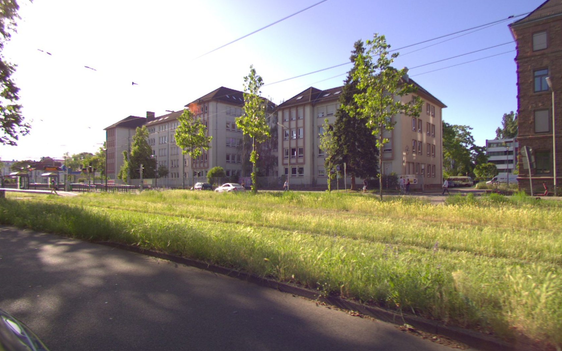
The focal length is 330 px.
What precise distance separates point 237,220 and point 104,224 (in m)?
3.78

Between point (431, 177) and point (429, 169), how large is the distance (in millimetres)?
1317

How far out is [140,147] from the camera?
80.3 meters

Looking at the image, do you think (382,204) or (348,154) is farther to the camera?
(348,154)

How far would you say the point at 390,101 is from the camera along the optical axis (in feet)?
54.8

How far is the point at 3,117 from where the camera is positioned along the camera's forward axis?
19.4 meters

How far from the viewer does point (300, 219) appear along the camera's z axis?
1068 cm

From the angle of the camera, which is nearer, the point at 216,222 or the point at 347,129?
the point at 216,222

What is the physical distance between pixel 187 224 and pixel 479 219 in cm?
934

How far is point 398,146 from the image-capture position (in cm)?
4459

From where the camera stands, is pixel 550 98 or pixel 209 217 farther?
pixel 550 98

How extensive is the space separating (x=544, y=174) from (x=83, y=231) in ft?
121

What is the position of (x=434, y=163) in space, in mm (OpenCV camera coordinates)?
(25268, -1868, 53909)

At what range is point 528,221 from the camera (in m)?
9.69

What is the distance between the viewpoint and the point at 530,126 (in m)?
31.1

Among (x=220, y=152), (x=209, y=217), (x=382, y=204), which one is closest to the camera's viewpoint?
(x=209, y=217)

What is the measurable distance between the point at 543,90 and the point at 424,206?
92.2ft

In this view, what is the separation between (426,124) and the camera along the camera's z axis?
169ft

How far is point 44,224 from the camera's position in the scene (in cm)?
1048

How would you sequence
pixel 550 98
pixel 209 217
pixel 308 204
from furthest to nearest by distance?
1. pixel 550 98
2. pixel 308 204
3. pixel 209 217

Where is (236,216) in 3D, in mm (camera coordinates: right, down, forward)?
(-1542, 1401, 11600)

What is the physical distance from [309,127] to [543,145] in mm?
32155

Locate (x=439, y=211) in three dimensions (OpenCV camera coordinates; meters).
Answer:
(5.75, 1.28, 11.91)
